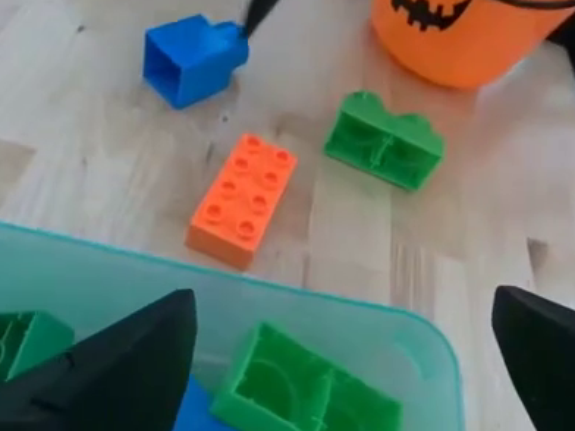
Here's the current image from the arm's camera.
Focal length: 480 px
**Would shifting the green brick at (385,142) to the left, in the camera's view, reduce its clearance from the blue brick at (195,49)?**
yes

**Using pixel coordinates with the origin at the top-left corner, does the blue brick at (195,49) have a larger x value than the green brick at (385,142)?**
no

